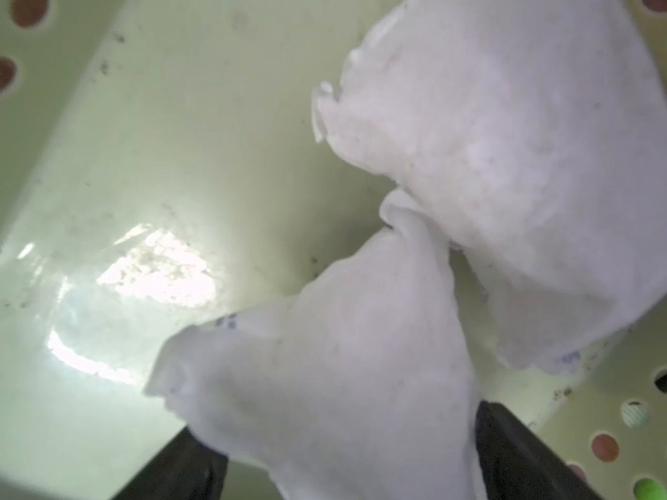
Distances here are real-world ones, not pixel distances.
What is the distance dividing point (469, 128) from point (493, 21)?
21 millimetres

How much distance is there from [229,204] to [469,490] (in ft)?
0.322

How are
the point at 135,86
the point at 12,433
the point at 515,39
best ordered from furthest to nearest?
the point at 12,433, the point at 135,86, the point at 515,39

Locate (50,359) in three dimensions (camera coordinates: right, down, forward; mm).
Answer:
(-94, 34, 110)

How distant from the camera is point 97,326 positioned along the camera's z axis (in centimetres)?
10.9

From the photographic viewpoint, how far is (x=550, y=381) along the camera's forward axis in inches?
5.41

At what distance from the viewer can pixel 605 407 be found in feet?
0.402

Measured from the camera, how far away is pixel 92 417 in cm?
11.8

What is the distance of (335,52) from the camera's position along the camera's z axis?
93 millimetres

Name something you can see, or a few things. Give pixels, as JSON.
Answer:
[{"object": "white ice pack", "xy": [338, 373]}]

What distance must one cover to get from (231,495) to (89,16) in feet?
0.516

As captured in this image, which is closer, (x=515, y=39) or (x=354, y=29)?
(x=515, y=39)

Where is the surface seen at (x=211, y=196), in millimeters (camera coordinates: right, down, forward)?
(-38, -16, 102)

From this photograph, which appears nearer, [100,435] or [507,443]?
[507,443]

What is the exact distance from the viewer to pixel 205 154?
3.86 inches

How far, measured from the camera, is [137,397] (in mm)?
118

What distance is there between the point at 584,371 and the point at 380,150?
12.1 centimetres

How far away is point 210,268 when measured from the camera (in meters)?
0.109
